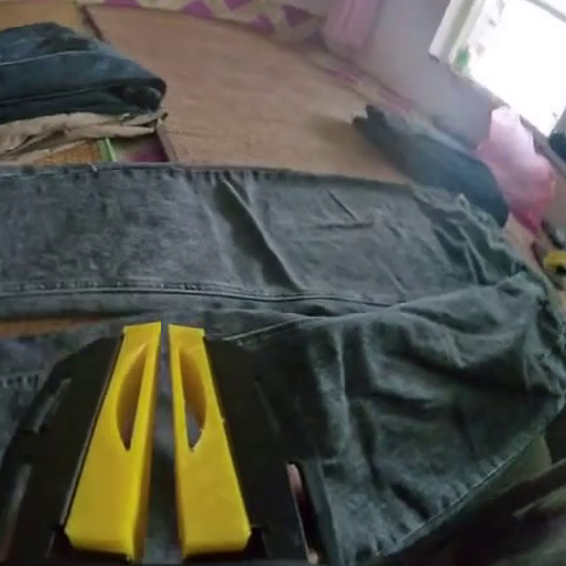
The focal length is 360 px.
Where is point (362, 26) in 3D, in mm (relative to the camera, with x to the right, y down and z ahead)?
(607, -1597, 2028)

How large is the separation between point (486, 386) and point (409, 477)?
23.2 cm

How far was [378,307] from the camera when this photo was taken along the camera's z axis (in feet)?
1.623

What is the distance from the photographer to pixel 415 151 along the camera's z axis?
0.909 m

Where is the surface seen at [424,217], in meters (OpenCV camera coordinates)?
(0.317, -0.144, 0.793)

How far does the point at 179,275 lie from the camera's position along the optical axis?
356 millimetres

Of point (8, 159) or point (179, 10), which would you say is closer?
point (8, 159)

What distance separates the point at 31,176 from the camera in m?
0.346

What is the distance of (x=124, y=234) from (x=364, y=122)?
0.871 meters

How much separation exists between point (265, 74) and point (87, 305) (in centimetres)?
113.7

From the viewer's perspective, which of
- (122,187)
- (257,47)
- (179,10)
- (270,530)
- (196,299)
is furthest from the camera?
(179,10)

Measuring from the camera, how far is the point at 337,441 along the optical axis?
320 mm

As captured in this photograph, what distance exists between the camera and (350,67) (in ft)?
6.755

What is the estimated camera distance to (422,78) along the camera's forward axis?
191.1 cm

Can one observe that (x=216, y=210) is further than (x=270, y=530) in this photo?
Yes

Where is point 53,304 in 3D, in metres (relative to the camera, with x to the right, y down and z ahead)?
(-0.191, 0.015, 0.260)

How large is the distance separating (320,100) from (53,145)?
0.947 m

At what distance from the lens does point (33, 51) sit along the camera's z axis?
43.3 cm

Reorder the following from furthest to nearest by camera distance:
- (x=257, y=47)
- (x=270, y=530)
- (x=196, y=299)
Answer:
(x=257, y=47), (x=196, y=299), (x=270, y=530)

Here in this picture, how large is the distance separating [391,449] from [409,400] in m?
0.067

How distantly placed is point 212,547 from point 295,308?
1.155ft

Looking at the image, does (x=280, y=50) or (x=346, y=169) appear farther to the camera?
(x=280, y=50)

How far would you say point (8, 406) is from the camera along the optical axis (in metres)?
0.191
